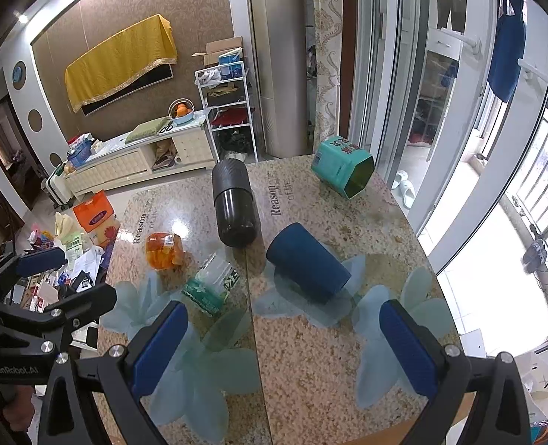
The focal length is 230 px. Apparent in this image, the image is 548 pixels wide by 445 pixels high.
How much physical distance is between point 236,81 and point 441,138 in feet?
4.244

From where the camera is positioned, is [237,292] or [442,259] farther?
[442,259]

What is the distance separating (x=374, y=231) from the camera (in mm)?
399

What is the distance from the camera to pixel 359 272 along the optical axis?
35.2 centimetres

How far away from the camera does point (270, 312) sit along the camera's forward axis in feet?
1.072

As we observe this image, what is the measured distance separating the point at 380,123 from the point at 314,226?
0.962m

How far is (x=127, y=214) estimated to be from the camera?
1.658ft

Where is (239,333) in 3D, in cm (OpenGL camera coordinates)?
(-5.3, -16.4, -30.9)

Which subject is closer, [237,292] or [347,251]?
[237,292]

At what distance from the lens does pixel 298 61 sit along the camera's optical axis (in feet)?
4.045

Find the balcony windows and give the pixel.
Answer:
(536,191)

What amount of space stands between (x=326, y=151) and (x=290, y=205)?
0.129m

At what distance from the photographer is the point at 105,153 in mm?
1544

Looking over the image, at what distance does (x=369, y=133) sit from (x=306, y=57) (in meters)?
0.726

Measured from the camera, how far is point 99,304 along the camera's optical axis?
10.0cm

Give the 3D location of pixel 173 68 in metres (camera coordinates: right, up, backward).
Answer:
(-0.819, 1.256, -1.409)

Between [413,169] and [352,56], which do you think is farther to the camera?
[413,169]

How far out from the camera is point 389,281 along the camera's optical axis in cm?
33.4
